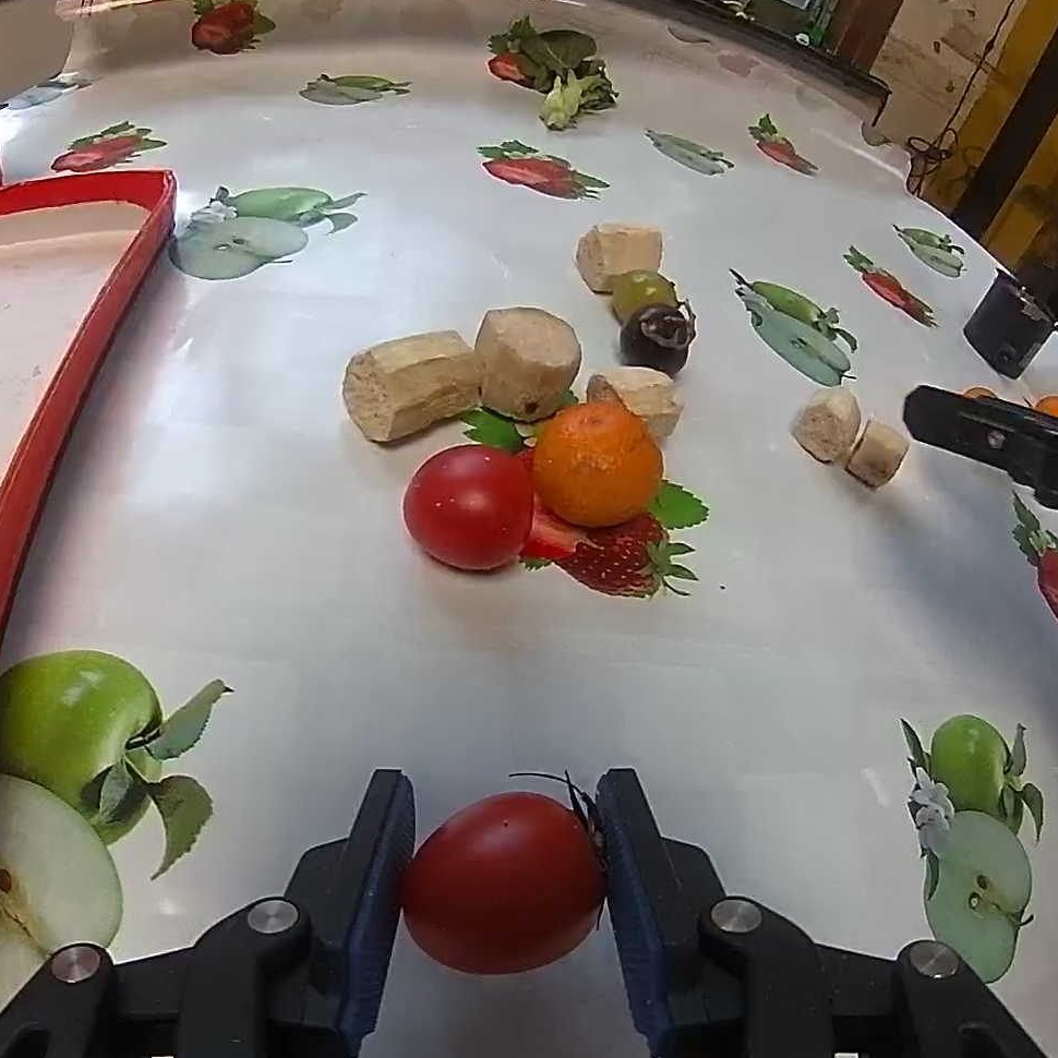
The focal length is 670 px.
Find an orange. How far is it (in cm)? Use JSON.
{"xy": [599, 459], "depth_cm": 17.2}
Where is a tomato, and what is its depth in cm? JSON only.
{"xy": [502, 892], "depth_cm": 9.9}
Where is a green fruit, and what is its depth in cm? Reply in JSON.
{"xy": [969, 755], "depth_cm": 18.4}
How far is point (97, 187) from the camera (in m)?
0.21
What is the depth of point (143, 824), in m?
0.13
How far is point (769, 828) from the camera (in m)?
0.16
